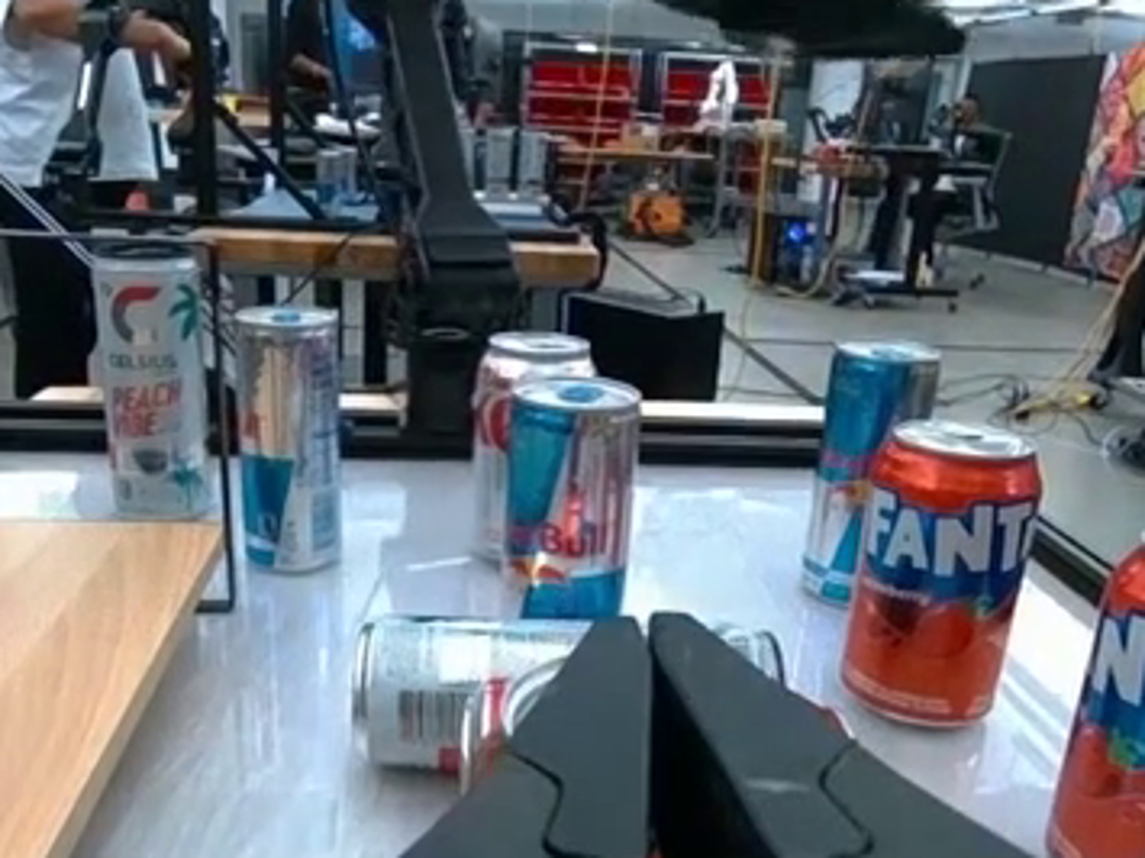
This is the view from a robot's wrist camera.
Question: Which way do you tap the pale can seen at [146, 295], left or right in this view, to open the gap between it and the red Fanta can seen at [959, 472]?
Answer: left

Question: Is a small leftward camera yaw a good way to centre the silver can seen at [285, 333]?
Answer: yes

